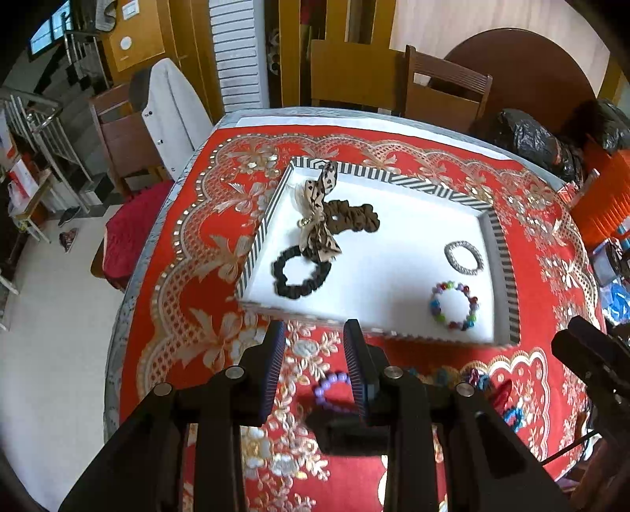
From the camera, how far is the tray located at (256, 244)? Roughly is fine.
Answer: Looking through the camera, the tray located at (256, 244) is about 26 centimeters away.
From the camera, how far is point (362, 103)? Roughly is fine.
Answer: Looking through the camera, point (362, 103) is about 81 centimeters away.
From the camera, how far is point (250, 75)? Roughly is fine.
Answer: Looking through the camera, point (250, 75) is about 76 centimeters away.
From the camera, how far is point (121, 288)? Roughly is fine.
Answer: Looking through the camera, point (121, 288) is about 66 centimeters away.
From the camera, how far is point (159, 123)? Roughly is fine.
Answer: Looking through the camera, point (159, 123) is about 61 centimeters away.
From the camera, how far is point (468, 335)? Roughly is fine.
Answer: Looking through the camera, point (468, 335) is about 24 centimeters away.
